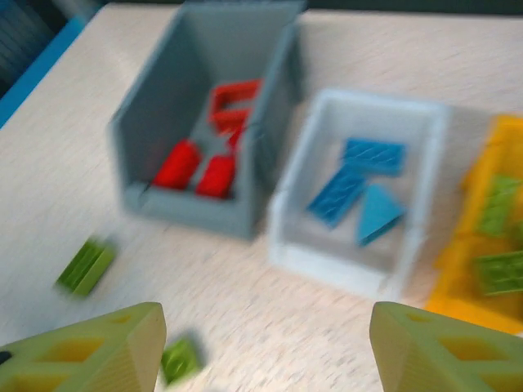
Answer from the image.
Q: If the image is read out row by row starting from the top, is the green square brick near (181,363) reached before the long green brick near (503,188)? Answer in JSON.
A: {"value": "no"}
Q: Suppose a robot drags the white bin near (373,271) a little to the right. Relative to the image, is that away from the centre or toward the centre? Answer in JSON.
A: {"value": "away from the centre"}
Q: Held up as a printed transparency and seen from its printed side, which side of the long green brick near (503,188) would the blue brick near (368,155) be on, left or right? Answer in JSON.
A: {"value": "left"}
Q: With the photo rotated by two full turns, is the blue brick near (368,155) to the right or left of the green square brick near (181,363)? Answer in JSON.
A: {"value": "right"}
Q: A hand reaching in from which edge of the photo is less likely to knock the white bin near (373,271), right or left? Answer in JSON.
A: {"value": "left"}
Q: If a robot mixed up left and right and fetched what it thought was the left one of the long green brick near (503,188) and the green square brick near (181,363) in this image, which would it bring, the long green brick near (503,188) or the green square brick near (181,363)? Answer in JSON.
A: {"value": "the long green brick"}
